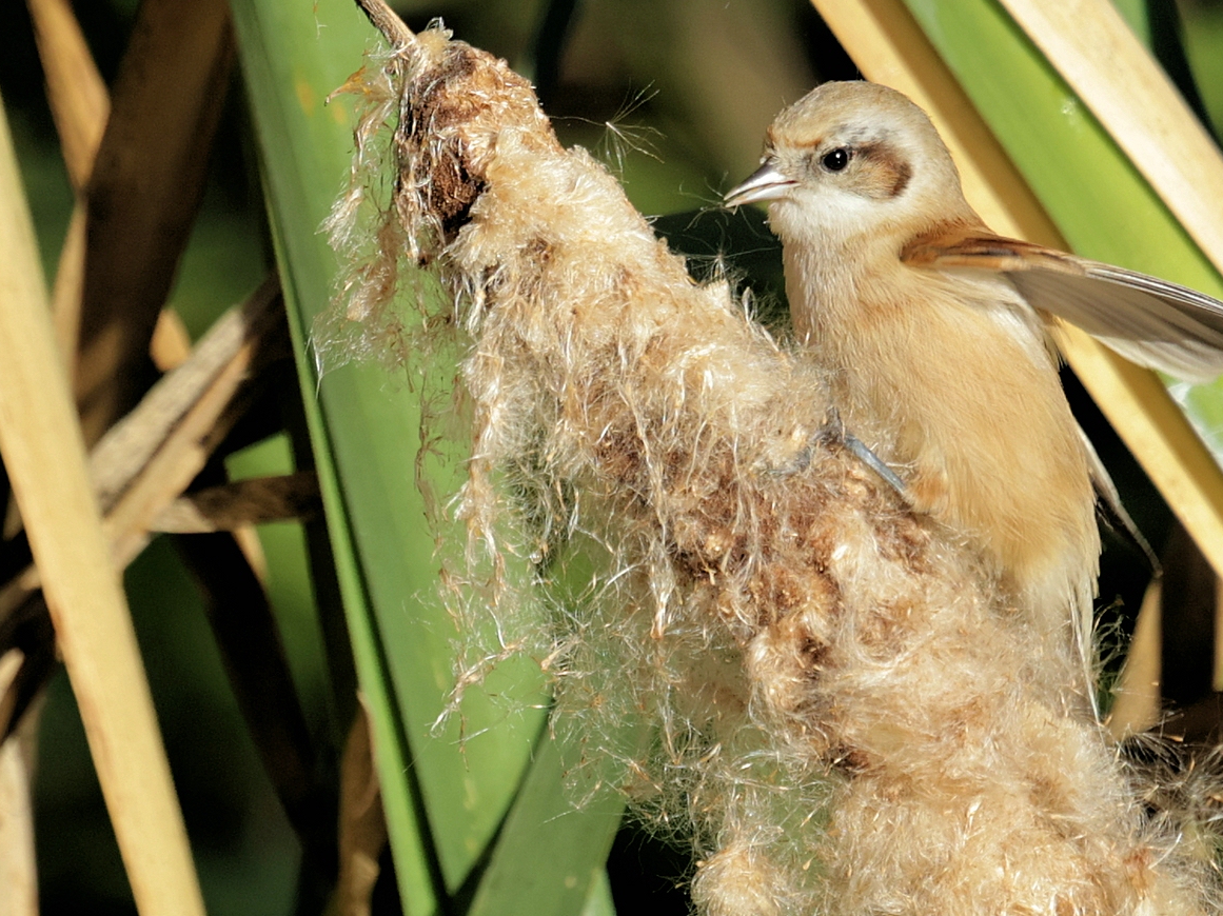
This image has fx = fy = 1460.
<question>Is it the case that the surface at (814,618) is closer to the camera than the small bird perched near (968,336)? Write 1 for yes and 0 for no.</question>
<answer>1</answer>
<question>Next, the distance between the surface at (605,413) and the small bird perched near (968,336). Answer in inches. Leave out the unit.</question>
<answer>2.2</answer>
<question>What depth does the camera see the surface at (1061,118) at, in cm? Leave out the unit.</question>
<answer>13.8</answer>
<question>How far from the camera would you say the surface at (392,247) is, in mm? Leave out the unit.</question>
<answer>131</answer>
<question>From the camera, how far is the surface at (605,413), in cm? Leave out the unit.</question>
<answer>12.8</answer>
